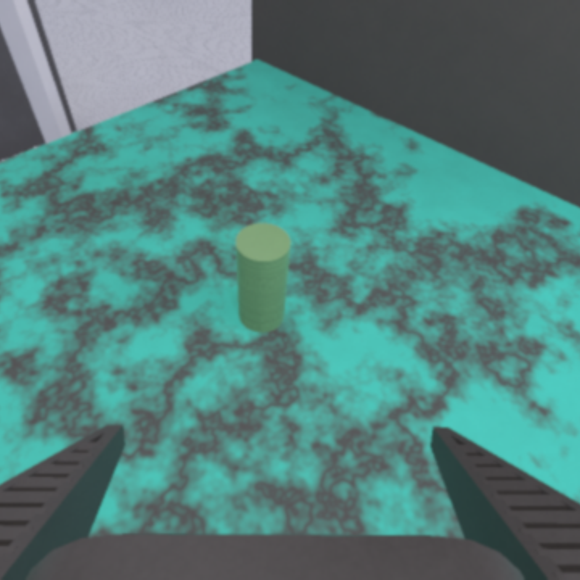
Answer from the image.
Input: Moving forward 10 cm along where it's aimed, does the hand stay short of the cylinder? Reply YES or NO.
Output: YES
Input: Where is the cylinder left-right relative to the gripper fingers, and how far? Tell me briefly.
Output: Lining my fingers up with the cylinder takes a sideways move of 1.3 cm left.
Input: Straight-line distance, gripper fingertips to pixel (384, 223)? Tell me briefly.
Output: The gap between the jaw tips and pixel (384, 223) is about 39.0 cm.
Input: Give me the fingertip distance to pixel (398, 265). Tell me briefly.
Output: Pixel (398, 265) is located 34.6 cm from the end effector's fingertips.
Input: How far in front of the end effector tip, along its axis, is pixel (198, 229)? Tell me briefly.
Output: Depth-wise, along the approach, pixel (198, 229) lies in front of the fingers by 35.3 cm.
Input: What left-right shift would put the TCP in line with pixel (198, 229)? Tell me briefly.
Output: Laterally, pixel (198, 229) lies away from the gripper tips by 8.0 cm left.
